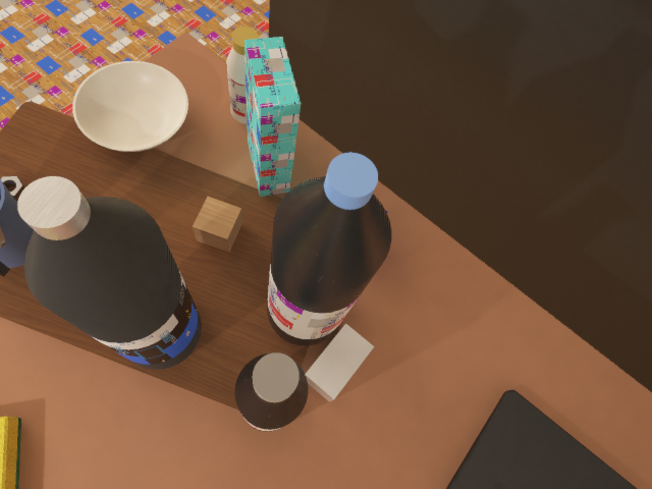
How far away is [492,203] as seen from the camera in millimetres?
831

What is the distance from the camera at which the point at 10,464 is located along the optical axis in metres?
0.452

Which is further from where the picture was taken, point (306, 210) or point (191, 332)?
point (191, 332)

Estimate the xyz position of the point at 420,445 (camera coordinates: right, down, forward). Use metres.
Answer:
(0.104, 0.221, 0.525)

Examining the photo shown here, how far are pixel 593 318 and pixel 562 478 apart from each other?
0.441m

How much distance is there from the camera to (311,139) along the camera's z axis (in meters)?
0.656

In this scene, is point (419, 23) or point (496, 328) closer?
point (496, 328)

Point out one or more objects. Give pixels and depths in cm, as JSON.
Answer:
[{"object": "block", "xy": [338, 363], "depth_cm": 51.1}, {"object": "bottle", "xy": [325, 250], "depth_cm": 31.3}, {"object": "bowl", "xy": [130, 106], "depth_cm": 63.1}]

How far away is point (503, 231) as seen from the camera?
866 mm

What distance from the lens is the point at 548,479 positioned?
0.518 metres

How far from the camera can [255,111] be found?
49.4 centimetres

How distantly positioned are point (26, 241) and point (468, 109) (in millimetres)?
606

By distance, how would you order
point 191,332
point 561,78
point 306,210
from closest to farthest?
point 306,210, point 191,332, point 561,78

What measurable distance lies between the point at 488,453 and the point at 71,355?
0.463 meters

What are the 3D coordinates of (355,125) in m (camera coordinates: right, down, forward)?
(0.057, -0.232, 0.932)

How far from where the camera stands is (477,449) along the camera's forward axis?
0.520m

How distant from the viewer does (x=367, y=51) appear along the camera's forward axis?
0.769m

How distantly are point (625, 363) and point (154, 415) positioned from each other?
856mm
